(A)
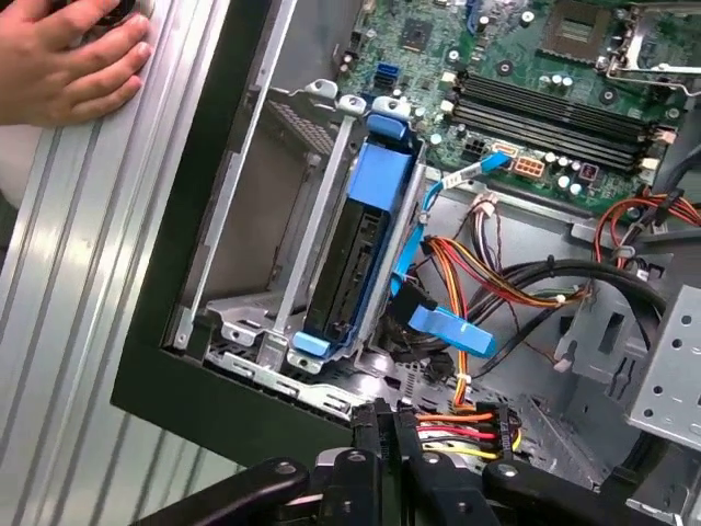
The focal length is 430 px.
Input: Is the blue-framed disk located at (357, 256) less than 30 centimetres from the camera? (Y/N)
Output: Y
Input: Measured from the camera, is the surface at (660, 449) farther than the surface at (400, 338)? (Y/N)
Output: N
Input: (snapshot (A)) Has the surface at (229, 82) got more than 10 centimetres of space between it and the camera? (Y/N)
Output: Y
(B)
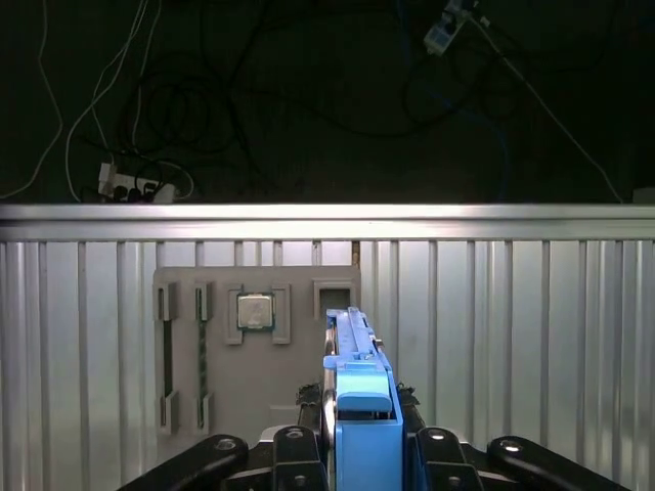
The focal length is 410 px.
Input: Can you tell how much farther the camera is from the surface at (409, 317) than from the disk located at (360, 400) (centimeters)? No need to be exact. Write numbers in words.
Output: twenty-nine centimetres
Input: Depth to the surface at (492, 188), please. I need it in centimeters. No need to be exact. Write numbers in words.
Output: one hundred twenty-five centimetres
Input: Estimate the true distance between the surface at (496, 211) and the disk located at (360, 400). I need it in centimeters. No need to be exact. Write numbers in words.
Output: thirty-four centimetres
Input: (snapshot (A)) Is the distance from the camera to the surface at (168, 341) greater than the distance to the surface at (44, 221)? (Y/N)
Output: N
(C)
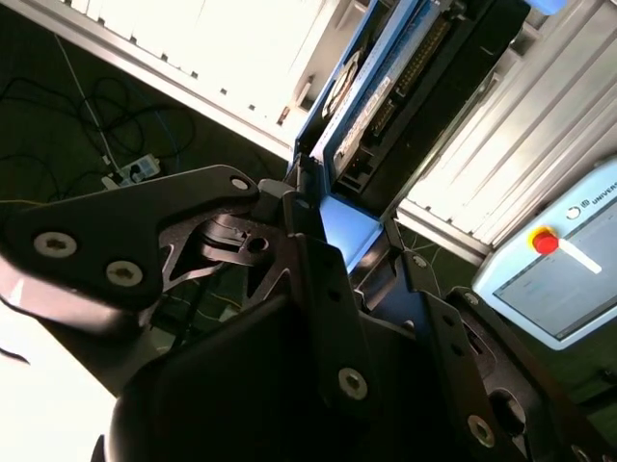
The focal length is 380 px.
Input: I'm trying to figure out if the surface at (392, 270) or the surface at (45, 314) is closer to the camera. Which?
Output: the surface at (45, 314)
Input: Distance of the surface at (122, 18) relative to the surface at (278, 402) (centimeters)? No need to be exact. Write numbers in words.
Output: fifty-one centimetres
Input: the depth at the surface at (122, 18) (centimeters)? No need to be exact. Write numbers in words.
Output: forty-four centimetres
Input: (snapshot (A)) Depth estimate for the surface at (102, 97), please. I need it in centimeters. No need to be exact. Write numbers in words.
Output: thirty-nine centimetres
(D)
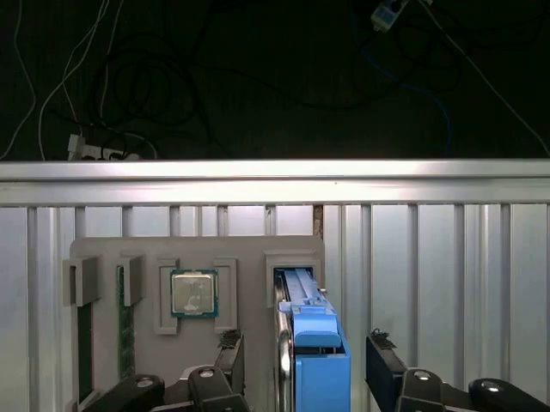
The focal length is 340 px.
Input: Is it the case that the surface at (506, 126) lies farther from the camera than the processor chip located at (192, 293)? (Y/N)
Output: Y
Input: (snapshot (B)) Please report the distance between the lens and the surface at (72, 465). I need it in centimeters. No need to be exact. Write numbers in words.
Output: forty-one centimetres
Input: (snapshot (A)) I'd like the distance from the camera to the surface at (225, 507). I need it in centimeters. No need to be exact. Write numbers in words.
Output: nine centimetres
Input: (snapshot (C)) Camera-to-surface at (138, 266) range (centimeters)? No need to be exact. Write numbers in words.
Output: seven centimetres
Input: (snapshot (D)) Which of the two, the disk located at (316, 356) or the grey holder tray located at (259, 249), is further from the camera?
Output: the grey holder tray
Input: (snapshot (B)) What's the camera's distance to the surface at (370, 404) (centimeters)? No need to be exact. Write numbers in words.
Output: thirteen centimetres
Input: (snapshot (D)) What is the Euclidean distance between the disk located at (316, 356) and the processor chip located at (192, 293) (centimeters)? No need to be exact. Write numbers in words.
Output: sixteen centimetres
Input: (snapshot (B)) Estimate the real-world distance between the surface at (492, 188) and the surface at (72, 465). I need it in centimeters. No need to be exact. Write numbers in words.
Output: one hundred twenty-two centimetres
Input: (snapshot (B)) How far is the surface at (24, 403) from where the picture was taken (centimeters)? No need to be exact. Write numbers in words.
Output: forty-one centimetres
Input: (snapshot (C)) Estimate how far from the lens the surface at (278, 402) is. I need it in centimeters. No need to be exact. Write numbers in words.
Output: six centimetres
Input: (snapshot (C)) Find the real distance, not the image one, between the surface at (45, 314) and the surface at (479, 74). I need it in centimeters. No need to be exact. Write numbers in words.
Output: thirteen centimetres
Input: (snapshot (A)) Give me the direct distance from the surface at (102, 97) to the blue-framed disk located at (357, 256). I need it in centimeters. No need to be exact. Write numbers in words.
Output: thirty-three centimetres
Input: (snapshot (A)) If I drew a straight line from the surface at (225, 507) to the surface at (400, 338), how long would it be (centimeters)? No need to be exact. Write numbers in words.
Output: twenty centimetres
